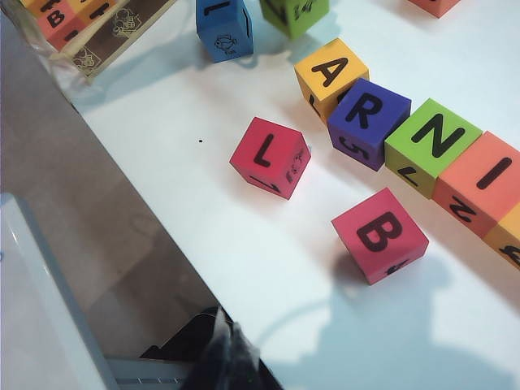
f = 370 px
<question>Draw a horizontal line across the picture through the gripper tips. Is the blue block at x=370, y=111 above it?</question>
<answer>Yes.</answer>
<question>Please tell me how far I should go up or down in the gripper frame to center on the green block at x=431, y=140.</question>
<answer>The gripper's vertical error to the green block at x=431, y=140, expressed in its own frame, is 3.3 centimeters down.</answer>
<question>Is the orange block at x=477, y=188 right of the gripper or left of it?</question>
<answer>Right!</answer>
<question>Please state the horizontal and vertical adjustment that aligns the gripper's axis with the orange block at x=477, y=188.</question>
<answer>Move 15.7 centimeters to the right and 5.4 centimeters down.</answer>
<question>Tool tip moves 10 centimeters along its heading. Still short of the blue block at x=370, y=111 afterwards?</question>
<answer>Yes</answer>
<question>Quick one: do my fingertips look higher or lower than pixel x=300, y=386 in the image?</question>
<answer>The fingertips are higher in the image.</answer>
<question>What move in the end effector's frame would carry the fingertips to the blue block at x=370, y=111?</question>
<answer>The hand-frame displacement from the fingertips to the blue block at x=370, y=111 is 9.3 centimeters to the right, 2.2 centimeters down and 24.0 centimeters forward.</answer>
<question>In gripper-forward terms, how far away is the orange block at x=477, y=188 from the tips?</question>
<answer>Still 16.9 centimeters.</answer>
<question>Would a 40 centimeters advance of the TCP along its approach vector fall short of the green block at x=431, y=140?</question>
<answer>No</answer>
